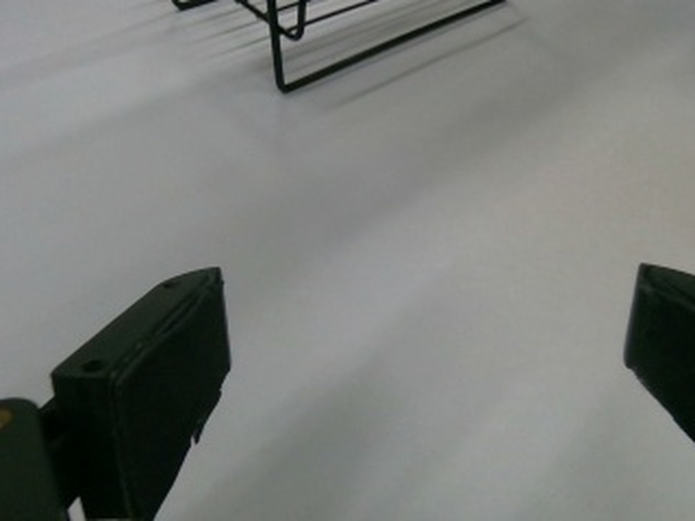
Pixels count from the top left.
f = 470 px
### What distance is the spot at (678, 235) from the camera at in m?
Relative to the camera, the spot at (678, 235) sits at a depth of 0.197 meters.

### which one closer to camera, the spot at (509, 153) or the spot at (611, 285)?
Of the two, the spot at (509, 153) and the spot at (611, 285), the one nearest the camera is the spot at (611, 285).

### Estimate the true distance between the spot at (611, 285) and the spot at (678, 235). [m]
The distance from the spot at (611, 285) to the spot at (678, 235) is 0.049 meters.

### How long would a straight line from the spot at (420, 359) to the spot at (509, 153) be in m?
From the spot at (420, 359) to the spot at (509, 153) it is 0.122 meters.

